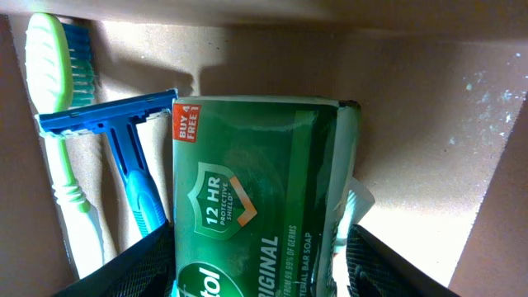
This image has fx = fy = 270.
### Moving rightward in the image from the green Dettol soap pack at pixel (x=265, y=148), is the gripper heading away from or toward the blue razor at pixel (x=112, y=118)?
Away from

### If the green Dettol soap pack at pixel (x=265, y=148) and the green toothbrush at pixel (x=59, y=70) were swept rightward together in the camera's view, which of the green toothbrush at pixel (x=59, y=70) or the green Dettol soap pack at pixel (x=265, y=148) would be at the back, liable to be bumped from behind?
The green toothbrush

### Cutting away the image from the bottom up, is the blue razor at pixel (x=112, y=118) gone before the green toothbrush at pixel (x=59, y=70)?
Yes

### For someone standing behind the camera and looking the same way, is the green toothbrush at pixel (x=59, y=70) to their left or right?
Left

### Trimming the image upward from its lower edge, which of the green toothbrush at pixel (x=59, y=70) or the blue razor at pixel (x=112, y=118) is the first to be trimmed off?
The blue razor

